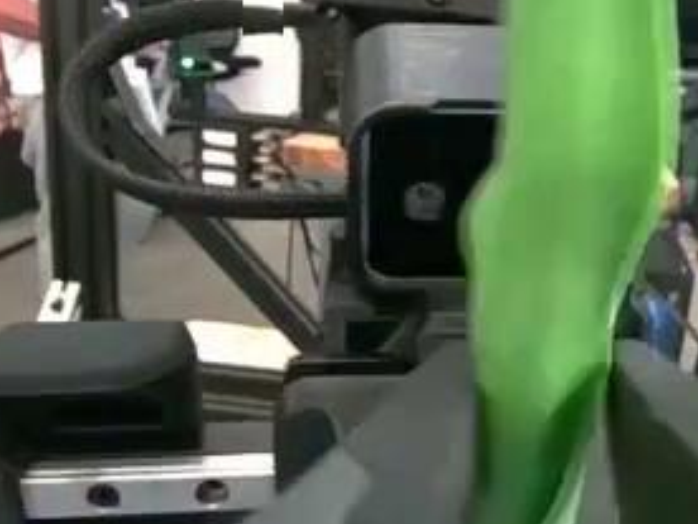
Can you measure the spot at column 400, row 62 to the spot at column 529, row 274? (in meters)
0.095 m.
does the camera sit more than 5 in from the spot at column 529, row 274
Nope.
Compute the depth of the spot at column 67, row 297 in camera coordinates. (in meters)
0.613 m.
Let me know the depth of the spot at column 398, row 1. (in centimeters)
20.8 cm.
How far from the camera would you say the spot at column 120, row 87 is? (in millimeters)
573 mm.
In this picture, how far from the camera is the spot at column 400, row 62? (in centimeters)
17.1 cm.
